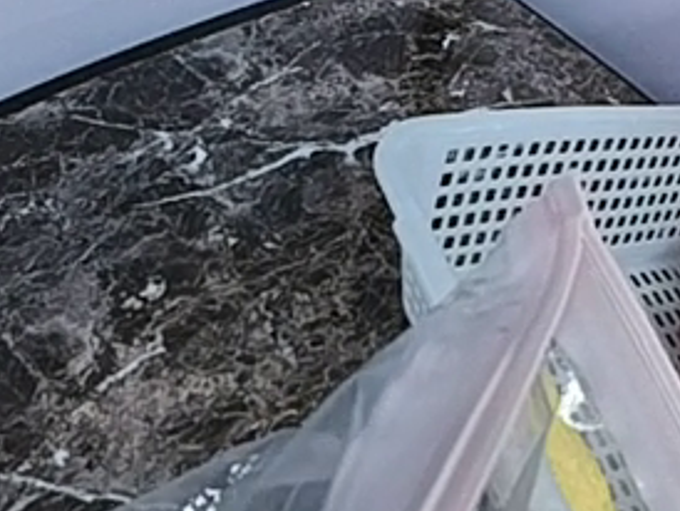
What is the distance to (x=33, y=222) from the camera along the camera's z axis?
46.2 centimetres

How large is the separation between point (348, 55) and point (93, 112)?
0.197 metres

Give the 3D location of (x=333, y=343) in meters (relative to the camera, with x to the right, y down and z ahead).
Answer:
(-0.003, 0.047, 0.452)

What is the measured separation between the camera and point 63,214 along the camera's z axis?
0.470 metres

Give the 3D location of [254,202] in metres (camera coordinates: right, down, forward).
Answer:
(-0.051, -0.032, 0.505)

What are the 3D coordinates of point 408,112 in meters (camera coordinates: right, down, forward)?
(0.048, -0.100, 0.591)

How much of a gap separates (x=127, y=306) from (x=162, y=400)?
60mm

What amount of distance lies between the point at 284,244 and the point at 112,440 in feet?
0.514

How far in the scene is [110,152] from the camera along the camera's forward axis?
0.509 m

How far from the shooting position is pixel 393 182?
1.267 feet

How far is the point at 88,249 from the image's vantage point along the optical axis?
458 millimetres

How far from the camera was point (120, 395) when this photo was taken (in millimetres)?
404

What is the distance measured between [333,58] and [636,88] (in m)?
0.267

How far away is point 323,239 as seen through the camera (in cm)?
49.8

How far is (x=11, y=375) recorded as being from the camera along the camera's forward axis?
39.7 centimetres

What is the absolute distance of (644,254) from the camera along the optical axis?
21.23 inches

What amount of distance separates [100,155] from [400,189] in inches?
8.42
